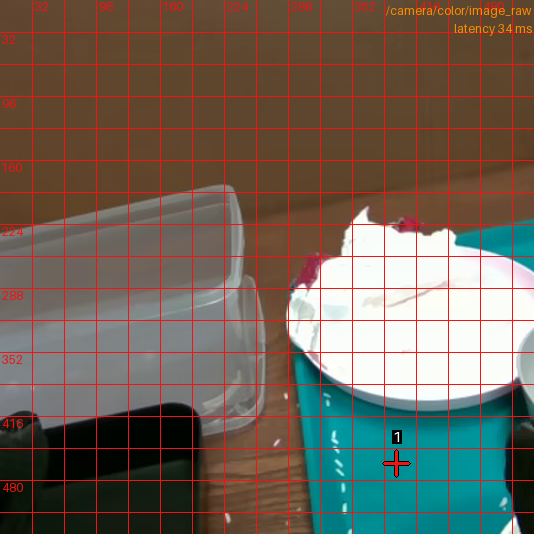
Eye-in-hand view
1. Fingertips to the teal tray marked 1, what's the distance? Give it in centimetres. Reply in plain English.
Distance from the fingertips to the teal tray marked 1: 20.6 cm.
